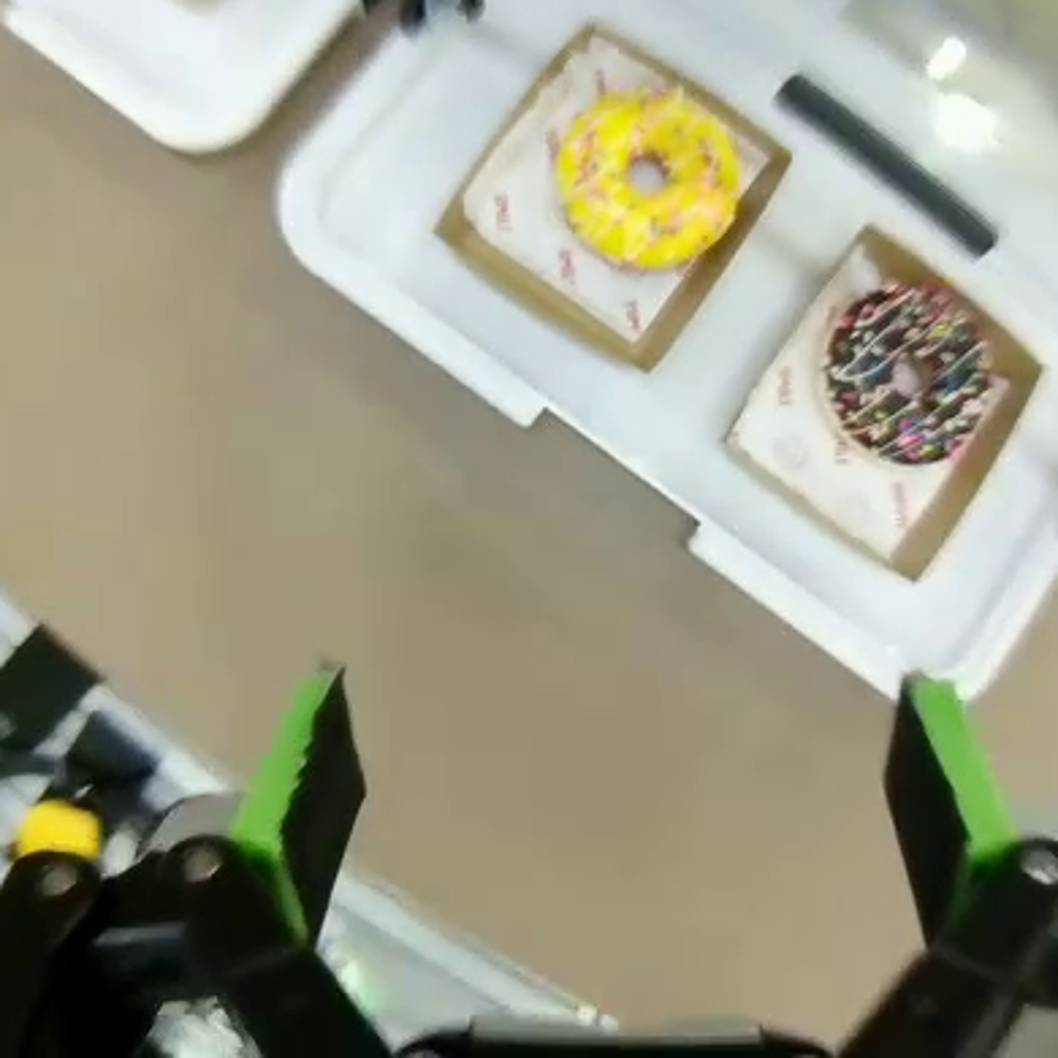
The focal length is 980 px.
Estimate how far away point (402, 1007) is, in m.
0.616
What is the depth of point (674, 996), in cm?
49.9
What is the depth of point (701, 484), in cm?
50.6
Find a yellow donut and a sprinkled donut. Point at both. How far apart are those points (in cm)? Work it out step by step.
Yellow donut: at (638, 229), depth ≈ 47.8 cm
Sprinkled donut: at (904, 359), depth ≈ 48.5 cm
Gap across the image ≈ 15.0 cm
Depth gap = 48.5 − 47.8 = 0.7 cm
Total distance = √(gap across the image² + depth gap²) = √(15.0² + 0.7²) = 15.0 cm
